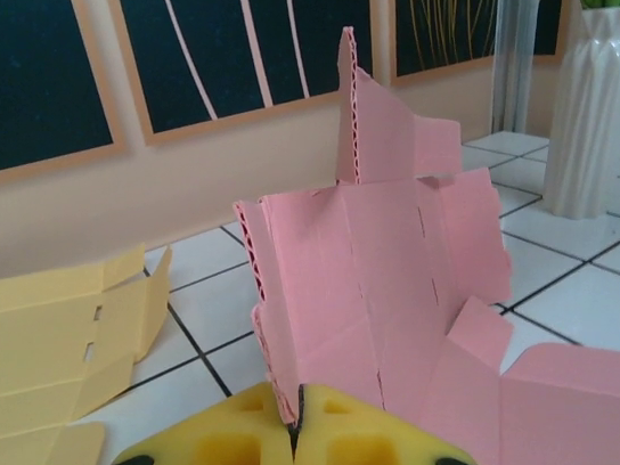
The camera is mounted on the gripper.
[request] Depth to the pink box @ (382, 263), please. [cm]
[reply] 17.7 centimeters
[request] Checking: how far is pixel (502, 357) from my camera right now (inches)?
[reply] 11.3 inches
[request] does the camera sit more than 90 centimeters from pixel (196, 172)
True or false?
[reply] false
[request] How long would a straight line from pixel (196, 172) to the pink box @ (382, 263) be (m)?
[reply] 0.388 meters
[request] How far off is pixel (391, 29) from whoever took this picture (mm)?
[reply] 614 millimeters
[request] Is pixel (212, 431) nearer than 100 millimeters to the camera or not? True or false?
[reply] true
